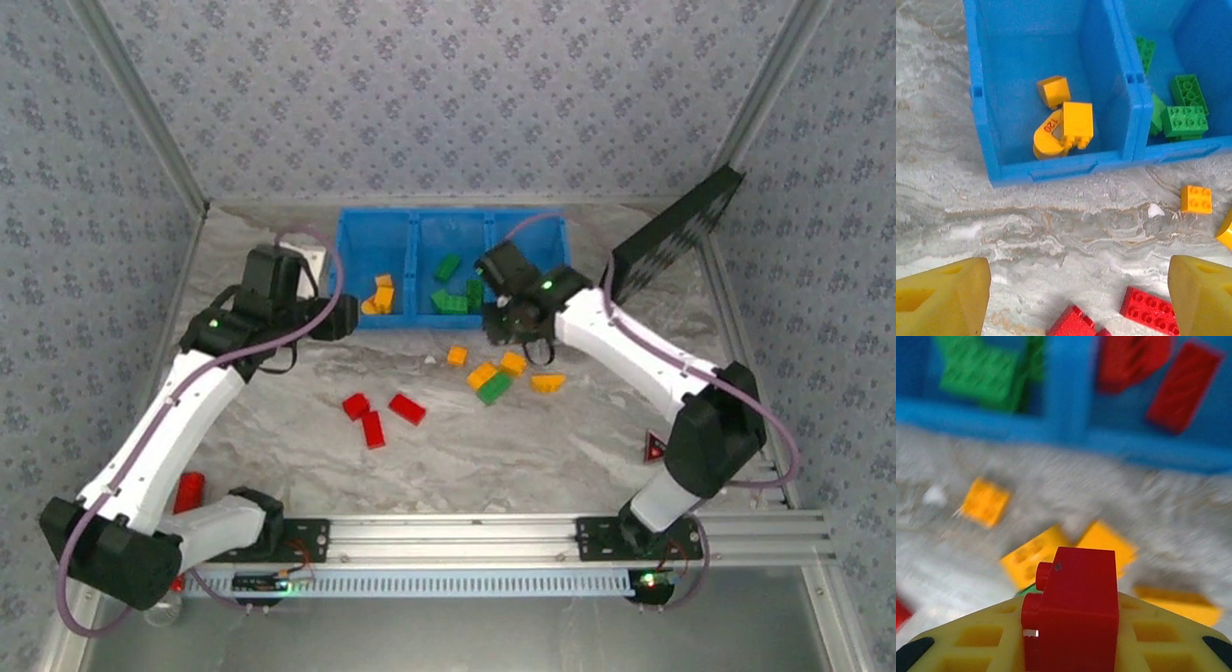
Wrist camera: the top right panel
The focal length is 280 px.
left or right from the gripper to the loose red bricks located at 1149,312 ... right
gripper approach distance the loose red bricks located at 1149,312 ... 13.0 cm
